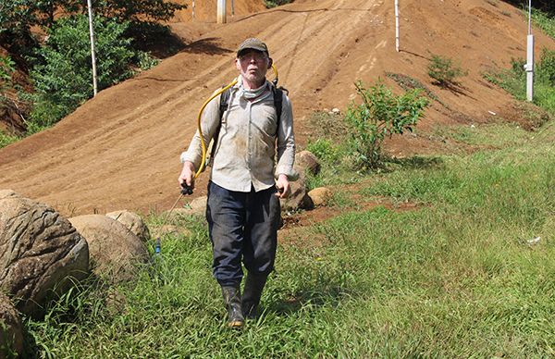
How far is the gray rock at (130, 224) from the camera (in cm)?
513.3
